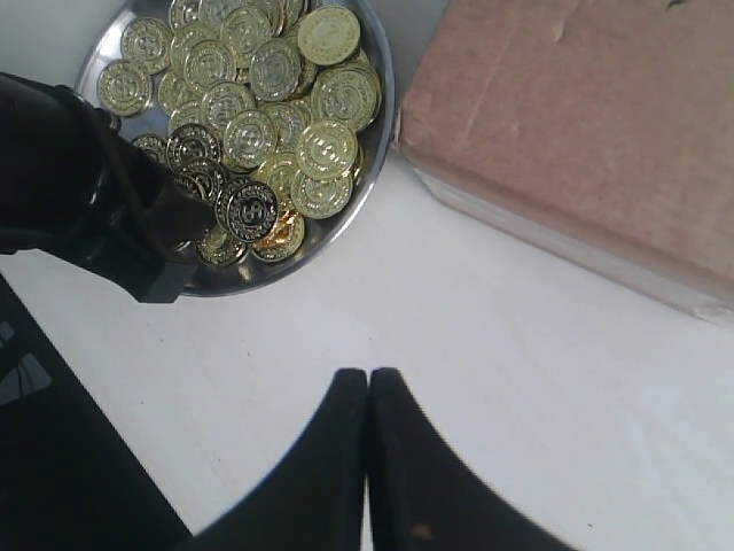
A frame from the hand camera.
0.2 m forward along the gripper axis — would that still leave it short of the plate at column 387, row 103? Answer yes or no.
no
To aim straight at the plate at column 387, row 103, how far up or down in the end effector's frame should the gripper travel in meters?
up 0.05 m
Align with the plate at column 387, row 103: left or right?
right
